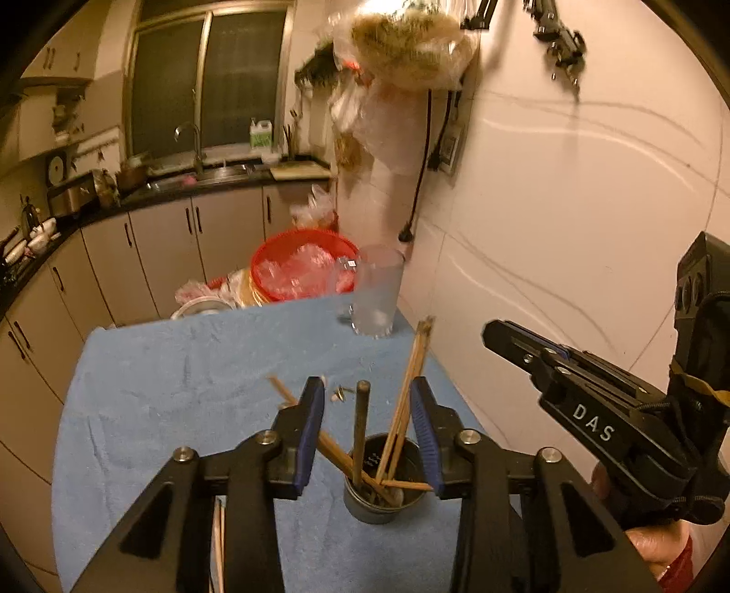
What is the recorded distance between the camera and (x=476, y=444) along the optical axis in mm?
75

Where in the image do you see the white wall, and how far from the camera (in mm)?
(570, 205), 289 mm

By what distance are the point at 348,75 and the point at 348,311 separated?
3.238 feet

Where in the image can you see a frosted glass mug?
(378, 292)

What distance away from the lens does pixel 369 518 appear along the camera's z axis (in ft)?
0.82

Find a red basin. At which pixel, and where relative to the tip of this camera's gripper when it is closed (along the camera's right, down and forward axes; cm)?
[304,265], offset (-16.8, -16.9, 63.4)

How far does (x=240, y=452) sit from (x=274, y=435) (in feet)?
0.04

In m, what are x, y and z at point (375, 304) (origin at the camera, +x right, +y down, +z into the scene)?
(0.019, -0.014, 0.481)

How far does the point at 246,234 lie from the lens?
1.33 metres

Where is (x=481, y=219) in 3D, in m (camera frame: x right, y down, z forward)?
(0.218, -0.174, 0.467)

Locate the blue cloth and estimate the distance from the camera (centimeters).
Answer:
(183, 379), 37.9 centimeters

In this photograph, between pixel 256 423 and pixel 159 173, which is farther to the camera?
pixel 159 173

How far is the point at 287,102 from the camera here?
1358 mm

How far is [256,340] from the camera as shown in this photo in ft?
1.55

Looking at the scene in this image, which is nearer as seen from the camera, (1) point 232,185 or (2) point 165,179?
(1) point 232,185

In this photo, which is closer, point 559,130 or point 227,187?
point 559,130

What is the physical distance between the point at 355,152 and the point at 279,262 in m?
0.49

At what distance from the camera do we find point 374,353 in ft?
1.60

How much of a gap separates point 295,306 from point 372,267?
205mm

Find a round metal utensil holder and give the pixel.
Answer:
(382, 502)

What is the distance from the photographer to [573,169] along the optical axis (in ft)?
0.87

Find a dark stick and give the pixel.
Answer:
(362, 424)

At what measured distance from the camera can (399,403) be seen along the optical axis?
0.824 feet
